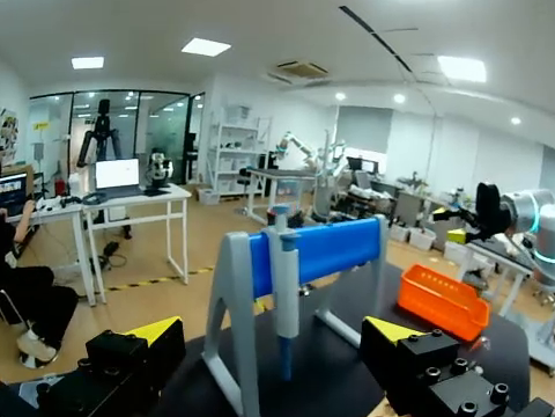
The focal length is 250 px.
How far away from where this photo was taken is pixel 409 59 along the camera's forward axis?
8.012 feet

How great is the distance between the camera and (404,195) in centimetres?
372.7

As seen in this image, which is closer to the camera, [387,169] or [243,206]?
[243,206]

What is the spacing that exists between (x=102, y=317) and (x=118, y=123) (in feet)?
15.552

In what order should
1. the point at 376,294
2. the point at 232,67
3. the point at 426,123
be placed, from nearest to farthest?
the point at 376,294 < the point at 232,67 < the point at 426,123

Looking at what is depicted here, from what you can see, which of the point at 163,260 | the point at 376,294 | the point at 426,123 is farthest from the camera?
the point at 426,123

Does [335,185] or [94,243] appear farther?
[335,185]

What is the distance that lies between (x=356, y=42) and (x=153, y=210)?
3.798 meters

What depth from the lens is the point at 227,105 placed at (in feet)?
14.707

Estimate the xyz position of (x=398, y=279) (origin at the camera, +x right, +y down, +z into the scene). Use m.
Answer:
(0.414, 0.234, 0.741)

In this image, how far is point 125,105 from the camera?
14.405 feet

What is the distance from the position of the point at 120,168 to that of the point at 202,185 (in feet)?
11.120

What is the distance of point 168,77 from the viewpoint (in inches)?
177.43

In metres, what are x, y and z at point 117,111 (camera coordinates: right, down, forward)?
(-3.506, -2.245, 4.312)

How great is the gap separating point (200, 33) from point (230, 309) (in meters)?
3.471

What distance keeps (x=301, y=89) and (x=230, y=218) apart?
10.192 feet

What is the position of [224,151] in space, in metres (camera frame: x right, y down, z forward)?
(-0.988, -1.098, 4.515)

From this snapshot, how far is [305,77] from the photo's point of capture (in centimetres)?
419.2

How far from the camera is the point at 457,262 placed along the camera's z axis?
111.01 inches

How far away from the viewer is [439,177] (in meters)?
4.255

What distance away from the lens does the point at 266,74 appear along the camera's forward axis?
4351mm

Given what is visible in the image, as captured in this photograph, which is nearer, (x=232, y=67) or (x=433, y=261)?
(x=433, y=261)

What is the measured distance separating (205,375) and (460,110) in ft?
16.971
